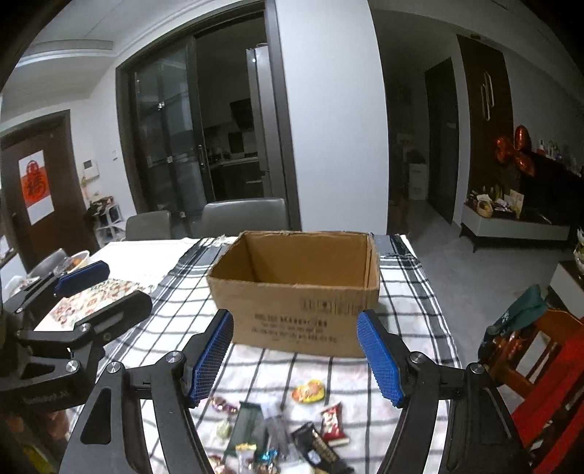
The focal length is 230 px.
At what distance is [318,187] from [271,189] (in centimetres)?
46.4

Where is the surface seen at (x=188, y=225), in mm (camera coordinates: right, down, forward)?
(-970, -233, 1870)

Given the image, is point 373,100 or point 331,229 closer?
point 373,100

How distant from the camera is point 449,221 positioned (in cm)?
236.8

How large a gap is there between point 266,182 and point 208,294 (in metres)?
1.36

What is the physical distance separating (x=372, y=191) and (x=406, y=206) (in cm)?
193.0

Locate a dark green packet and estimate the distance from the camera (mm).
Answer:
[246,423], 230 mm

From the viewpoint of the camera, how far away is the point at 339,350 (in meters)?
0.32

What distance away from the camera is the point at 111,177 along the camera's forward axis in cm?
159.0

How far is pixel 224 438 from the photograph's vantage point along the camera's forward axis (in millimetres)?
213

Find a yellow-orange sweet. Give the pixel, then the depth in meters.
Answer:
[308, 391], 0.266 meters

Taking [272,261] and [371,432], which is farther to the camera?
[272,261]

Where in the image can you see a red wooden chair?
(548, 365)

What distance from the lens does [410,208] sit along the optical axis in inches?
112.29

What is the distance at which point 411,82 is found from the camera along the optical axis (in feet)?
7.64

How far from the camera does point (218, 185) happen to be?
3485mm

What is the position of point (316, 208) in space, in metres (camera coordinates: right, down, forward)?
(0.140, -0.283, 1.481)

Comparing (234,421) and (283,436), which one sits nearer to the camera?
(283,436)

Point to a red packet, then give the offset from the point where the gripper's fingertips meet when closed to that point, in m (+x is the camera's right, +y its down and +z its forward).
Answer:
(334,423), offset (0.047, 0.177, 0.087)

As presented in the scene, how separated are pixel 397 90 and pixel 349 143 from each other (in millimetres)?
2585

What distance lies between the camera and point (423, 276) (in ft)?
1.52
